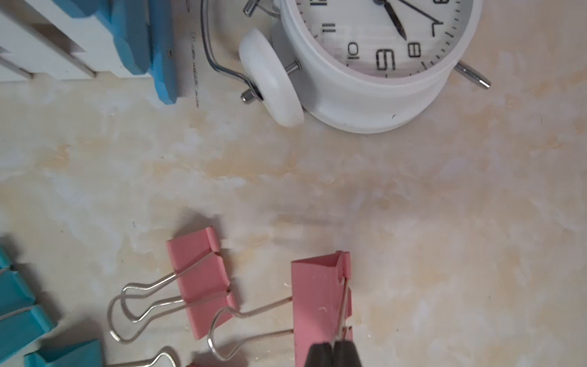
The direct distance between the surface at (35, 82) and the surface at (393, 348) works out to 10 in.
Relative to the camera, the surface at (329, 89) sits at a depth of 6 in.
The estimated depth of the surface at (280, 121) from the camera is 6 in.
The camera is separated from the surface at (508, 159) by 8 in.
